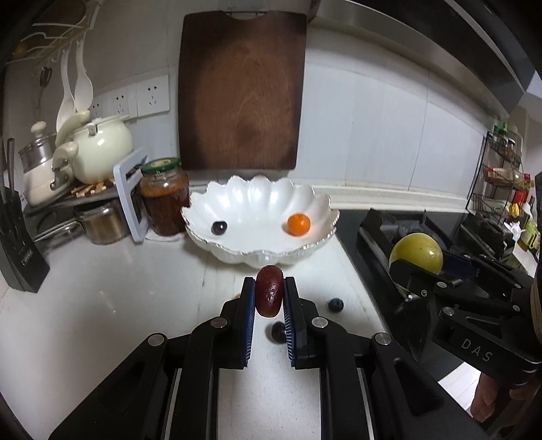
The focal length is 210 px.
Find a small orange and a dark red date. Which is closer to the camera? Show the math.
Small orange: at (298, 222), depth ~ 38.5 cm
Dark red date: at (270, 278), depth ~ 11.7 cm
Depths: 11.7 < 38.5
Closer to the camera: dark red date
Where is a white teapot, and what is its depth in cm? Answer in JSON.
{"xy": [104, 141], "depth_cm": 27.7}
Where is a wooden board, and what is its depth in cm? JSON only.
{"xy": [240, 69], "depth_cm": 33.1}
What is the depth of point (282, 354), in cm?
21.6
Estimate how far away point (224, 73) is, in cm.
33.2
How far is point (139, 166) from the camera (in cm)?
36.9
